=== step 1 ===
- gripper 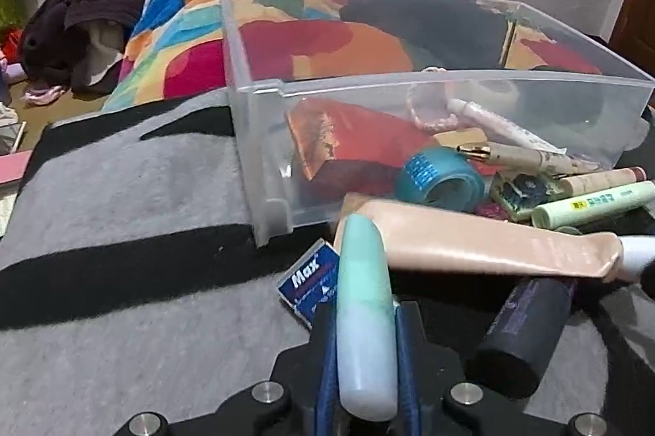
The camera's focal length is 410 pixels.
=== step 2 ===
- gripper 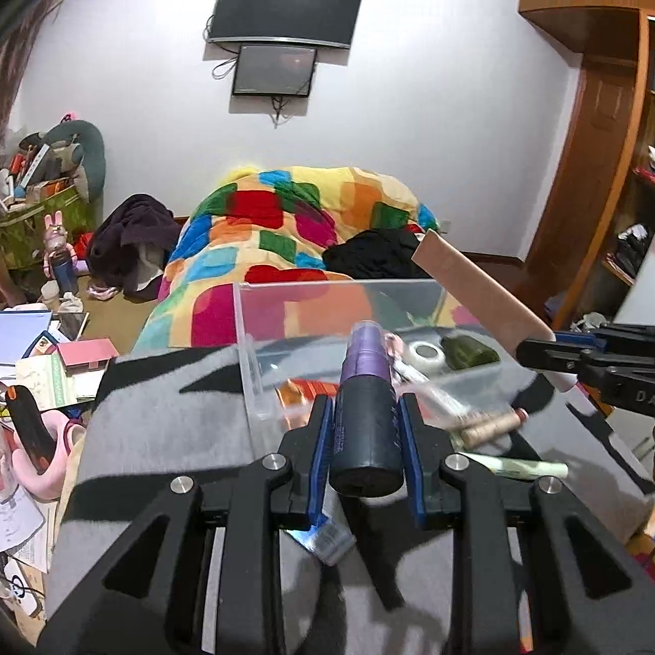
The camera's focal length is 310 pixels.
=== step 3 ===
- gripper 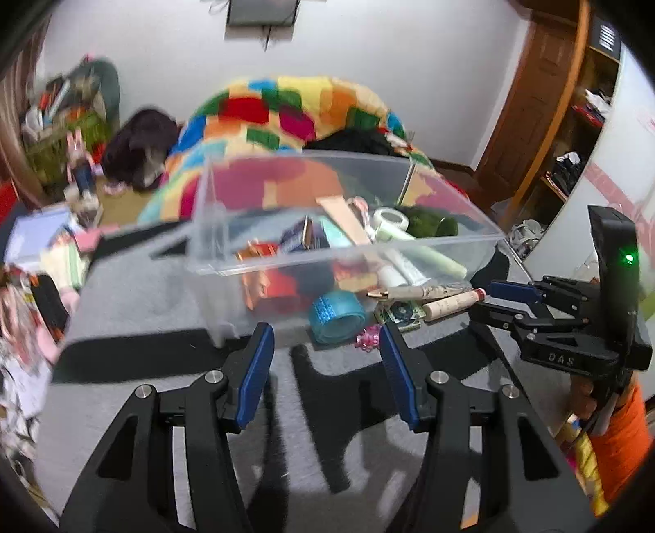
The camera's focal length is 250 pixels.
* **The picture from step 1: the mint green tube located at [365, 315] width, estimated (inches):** 0.6
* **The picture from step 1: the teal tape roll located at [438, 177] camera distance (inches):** 6.8
